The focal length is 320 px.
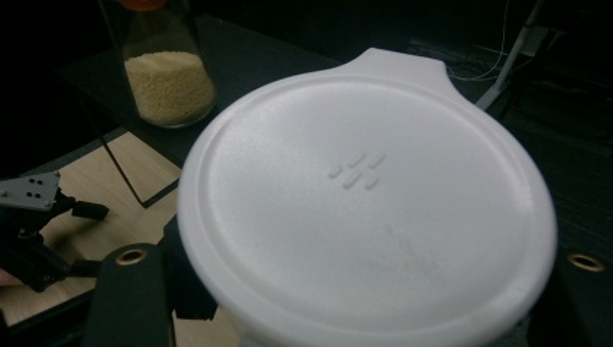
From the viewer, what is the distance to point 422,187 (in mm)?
75

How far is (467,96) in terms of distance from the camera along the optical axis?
81.00 inches

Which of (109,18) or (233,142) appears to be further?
(109,18)

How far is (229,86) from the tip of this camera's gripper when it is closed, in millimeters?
218

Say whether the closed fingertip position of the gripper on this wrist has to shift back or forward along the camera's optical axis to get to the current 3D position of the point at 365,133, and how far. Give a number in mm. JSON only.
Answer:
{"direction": "back", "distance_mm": 27}

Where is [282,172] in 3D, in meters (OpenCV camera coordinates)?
(-0.006, 0.000, 0.078)

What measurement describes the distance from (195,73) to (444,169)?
0.663 feet

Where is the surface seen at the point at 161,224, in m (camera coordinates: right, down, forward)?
(-0.199, 0.071, 0.430)

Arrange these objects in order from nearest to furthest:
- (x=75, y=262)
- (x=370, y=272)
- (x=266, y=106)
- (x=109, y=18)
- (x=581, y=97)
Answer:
(x=370, y=272) → (x=266, y=106) → (x=109, y=18) → (x=75, y=262) → (x=581, y=97)

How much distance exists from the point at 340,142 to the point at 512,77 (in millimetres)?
2572

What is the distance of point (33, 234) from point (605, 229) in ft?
1.64

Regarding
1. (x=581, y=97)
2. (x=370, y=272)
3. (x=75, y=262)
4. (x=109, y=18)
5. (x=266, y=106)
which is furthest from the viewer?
(x=581, y=97)

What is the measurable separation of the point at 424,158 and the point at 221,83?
25.8 cm

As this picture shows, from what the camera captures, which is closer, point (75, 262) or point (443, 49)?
point (75, 262)

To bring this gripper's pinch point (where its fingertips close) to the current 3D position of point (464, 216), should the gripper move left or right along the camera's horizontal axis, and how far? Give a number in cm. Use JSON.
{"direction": "right", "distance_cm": 2.6}

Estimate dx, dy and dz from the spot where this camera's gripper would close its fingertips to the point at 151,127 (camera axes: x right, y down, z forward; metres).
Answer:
(-0.134, -0.043, 0.141)

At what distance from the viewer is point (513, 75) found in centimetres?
213.5

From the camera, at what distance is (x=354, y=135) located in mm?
85

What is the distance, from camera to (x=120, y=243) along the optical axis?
40.9 cm

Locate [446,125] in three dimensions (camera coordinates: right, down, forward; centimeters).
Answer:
(3.8, -1.3, 8.6)

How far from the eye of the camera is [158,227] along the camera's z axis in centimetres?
42.7

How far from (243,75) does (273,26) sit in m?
1.58

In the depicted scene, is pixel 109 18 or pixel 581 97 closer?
pixel 109 18

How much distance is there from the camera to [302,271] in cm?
6.2

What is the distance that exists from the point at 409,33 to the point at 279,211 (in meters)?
2.75

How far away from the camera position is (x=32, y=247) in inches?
12.99

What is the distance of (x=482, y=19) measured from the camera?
2.37 m
